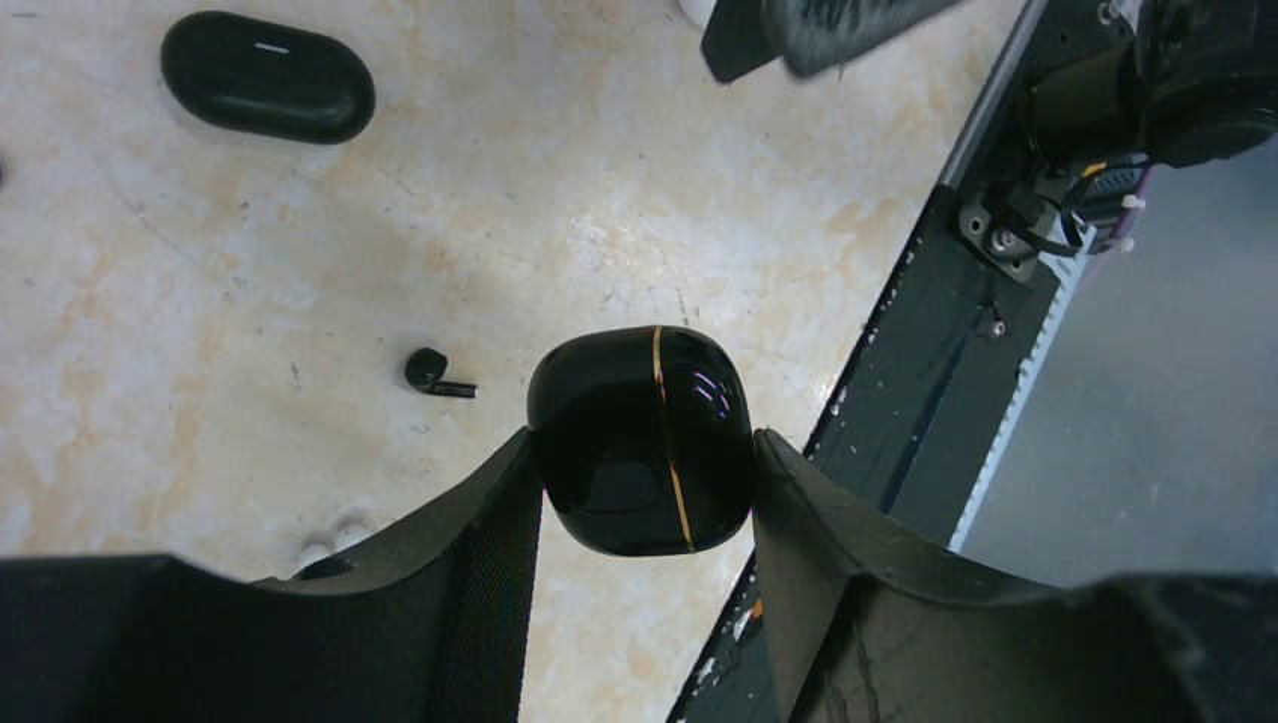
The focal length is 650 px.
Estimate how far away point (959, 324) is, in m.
0.39
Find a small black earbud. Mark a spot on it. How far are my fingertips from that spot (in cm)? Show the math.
Where the fingertips would meet: at (649, 446), depth ~ 14.9 cm
Small black earbud: at (428, 362), depth ~ 26.6 cm
Ahead = object depth - fingertip depth = 26.6 - 14.9 = 11.7 cm
Right of the fingertips ~ -9.0 cm
Down from the fingertips ~ -1.9 cm
Total distance = sqrt(ahead**2 + right**2 + down**2) = sqrt(11.7**2 + (-9.0)**2 + (-1.9)**2) = 14.9 cm
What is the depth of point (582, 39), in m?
0.29
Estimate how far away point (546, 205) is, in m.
0.29
